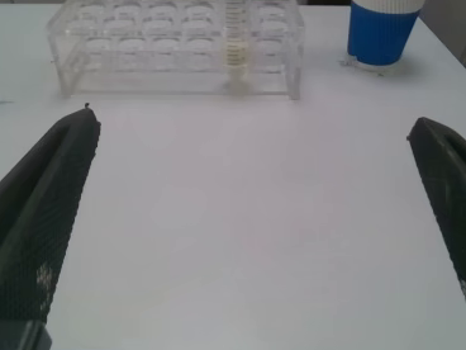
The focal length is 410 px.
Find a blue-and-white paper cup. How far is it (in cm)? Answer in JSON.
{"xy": [376, 15], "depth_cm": 41.3}
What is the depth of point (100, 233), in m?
0.288
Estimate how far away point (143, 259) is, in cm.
27.2
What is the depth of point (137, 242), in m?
0.282
